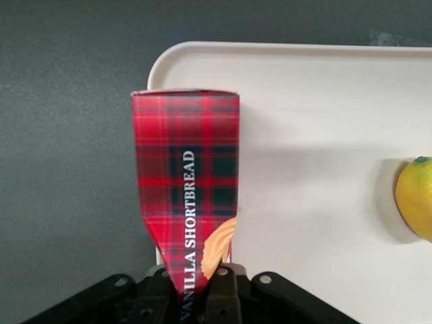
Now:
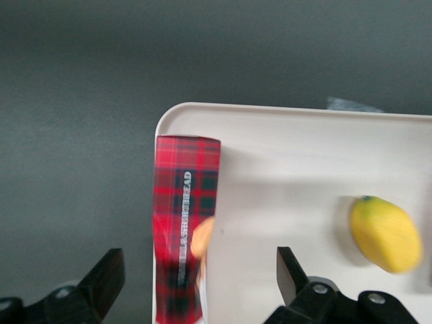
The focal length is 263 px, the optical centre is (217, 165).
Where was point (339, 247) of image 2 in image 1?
[381, 221]
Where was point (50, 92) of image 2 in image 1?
[0, 35]
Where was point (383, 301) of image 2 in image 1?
on the gripper
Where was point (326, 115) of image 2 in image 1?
[370, 53]
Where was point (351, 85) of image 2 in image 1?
[402, 12]
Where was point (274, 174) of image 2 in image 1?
[302, 135]
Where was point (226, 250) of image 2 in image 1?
[245, 232]
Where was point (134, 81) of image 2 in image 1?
[115, 17]
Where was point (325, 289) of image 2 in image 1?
on the gripper
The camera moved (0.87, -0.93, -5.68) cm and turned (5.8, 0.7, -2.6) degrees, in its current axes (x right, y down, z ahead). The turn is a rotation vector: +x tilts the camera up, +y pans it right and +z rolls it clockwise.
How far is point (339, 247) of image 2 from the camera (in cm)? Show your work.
Same point in image 1: (381, 221)
Lens distortion: small
Corrected for the turn = (381, 221) rotated by (-5.8, -0.7, 2.6) degrees = (378, 257)
Shift in x = 378 − 339 = 39 px
Pixels from centre = 378 − 217 = 161 px
Depth = (focal length × move right − pixels from centre × move ahead) / shift = (263 × 0.87 − 161 × (-5.68)) / 39 = (228.81 − (-914.48)) / 39 = 1143.29 / 39 = 29.3 cm
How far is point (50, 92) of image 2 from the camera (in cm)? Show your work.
Same point in image 1: (0, 35)
Lens distortion: small
Corrected for the turn = (0, 35) rotated by (-5.8, -0.7, 2.6) degrees = (10, 56)
Shift in x = 10 − 50 = -40 px
Pixels from centre = 10 − 217 = -207 px
Depth = (focal length × move right − pixels from centre × move ahead) / shift = (263 × 0.87 − (-207) × (-5.68)) / (-40) = (228.81 − 1175.76) / (-40) = -946.95 / (-40) = 23.7 cm
